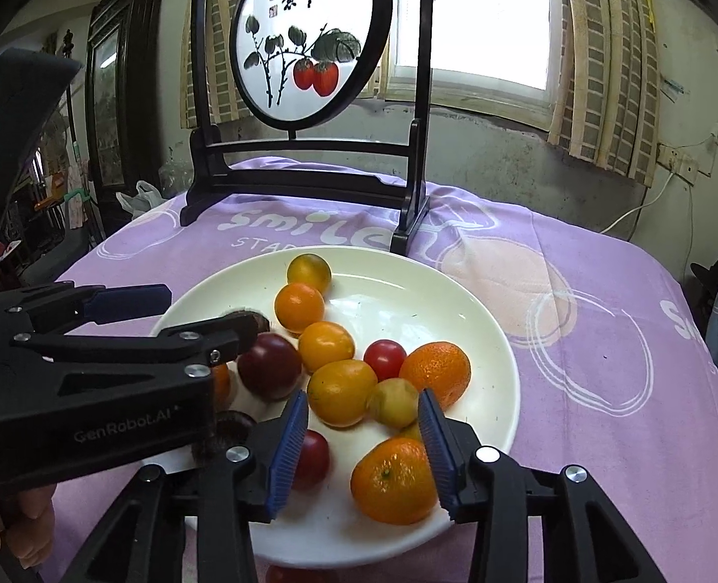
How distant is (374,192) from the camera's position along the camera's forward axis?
0.38 meters

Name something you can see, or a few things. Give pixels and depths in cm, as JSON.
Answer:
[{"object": "small yellow-green fruit", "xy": [393, 402], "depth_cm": 14.1}, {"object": "white plate", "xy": [467, 312], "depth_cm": 22.6}]

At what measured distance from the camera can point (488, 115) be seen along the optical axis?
756 mm

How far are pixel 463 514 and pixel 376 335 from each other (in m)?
0.18

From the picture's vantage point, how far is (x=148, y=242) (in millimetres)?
370

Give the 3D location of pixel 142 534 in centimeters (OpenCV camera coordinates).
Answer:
(-4.8, 5.1, 3.8)

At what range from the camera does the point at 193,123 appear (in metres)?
0.84

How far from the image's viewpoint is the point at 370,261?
27.8 cm

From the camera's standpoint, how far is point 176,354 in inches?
3.35

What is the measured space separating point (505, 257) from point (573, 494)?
301 mm

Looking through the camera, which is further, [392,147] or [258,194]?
[258,194]

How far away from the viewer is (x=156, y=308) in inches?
6.10

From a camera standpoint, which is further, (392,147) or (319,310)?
(392,147)

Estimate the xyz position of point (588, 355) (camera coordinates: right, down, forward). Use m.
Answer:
(0.196, 0.051, 0.207)

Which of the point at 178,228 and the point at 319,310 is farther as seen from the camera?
the point at 178,228

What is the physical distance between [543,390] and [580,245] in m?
0.27

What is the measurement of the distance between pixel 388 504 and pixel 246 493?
0.08 metres

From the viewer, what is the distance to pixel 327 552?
0.307 feet
